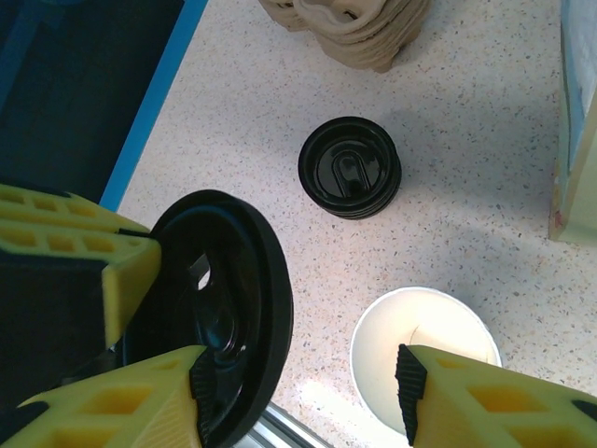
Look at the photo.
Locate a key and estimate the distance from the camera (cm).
key not visible
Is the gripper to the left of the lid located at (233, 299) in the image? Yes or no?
no
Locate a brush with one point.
not in this picture
